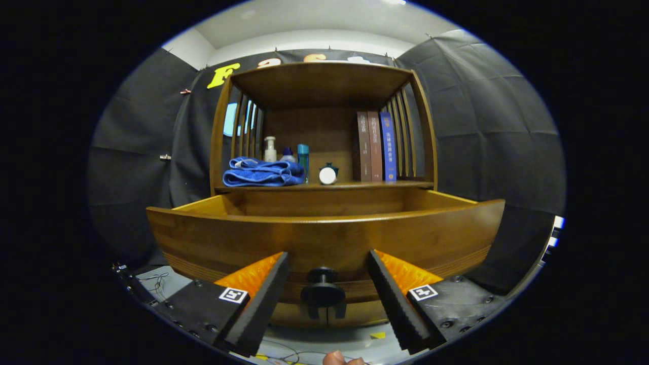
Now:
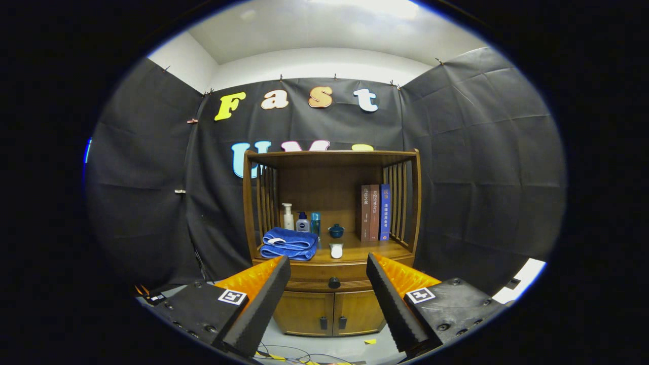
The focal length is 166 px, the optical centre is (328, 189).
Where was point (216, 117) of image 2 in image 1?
[209, 86]
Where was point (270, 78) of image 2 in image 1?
[265, 51]
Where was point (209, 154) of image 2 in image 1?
[198, 119]
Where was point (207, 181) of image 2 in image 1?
[193, 145]
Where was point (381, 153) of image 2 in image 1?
[375, 66]
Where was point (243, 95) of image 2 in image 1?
[237, 65]
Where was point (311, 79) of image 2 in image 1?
[305, 50]
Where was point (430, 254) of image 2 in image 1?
hidden
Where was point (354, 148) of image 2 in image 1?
hidden
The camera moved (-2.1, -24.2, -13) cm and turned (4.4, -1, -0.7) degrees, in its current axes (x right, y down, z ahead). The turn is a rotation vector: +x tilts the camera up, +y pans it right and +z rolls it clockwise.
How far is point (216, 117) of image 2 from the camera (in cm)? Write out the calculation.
Same point in image 1: (209, 86)
Lens distortion: too large to triangulate
Depth ≈ 108.0 cm
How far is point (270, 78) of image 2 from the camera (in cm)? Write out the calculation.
Same point in image 1: (265, 51)
Lens distortion: too large to triangulate
Depth ≈ 121.1 cm
